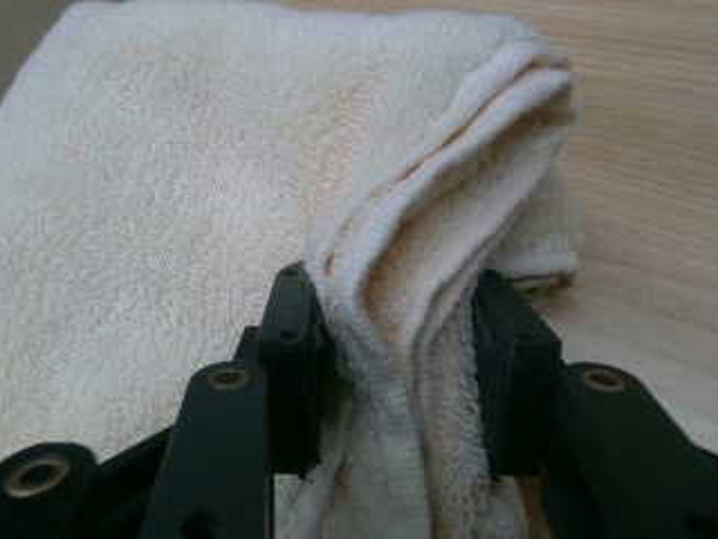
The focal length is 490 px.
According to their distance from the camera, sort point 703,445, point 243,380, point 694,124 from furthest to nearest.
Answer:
point 694,124, point 703,445, point 243,380

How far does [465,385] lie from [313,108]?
0.060 m

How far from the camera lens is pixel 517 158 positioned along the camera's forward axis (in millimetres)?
84

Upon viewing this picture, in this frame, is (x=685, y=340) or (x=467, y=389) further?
(x=685, y=340)

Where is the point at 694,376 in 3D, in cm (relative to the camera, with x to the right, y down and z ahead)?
(6.8, 2.2, 10.0)

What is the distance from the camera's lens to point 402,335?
8.0 centimetres

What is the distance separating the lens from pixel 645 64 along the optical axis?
0.132 meters

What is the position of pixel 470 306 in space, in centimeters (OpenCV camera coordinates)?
(1.9, 0.6, 8.5)

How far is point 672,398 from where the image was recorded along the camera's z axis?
100 mm

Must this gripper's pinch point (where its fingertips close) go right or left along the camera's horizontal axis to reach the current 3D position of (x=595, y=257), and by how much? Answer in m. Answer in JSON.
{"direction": "right", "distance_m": 0.049}

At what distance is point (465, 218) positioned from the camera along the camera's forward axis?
0.084 meters

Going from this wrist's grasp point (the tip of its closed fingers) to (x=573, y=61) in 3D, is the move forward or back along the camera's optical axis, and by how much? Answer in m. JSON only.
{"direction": "forward", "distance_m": 0.027}

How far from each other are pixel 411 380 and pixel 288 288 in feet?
0.087

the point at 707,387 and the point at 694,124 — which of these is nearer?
the point at 707,387

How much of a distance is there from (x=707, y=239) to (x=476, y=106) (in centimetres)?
6.8

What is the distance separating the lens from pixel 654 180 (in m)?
0.119

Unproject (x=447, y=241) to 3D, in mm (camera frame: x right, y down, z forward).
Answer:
(15, -5, 83)

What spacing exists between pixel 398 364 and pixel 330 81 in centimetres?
5.6

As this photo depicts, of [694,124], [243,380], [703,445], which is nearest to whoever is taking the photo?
[243,380]

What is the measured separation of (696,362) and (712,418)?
0.011 metres

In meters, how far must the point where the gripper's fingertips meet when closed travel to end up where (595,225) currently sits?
0.055

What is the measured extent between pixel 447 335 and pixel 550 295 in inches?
1.11

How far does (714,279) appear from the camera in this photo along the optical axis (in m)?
0.106

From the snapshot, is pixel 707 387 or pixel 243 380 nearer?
pixel 243 380

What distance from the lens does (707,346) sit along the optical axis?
0.102 metres

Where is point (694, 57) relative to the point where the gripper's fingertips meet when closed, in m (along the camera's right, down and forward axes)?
(0.082, -0.061, 0.015)

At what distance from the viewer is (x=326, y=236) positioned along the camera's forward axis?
8.4 cm
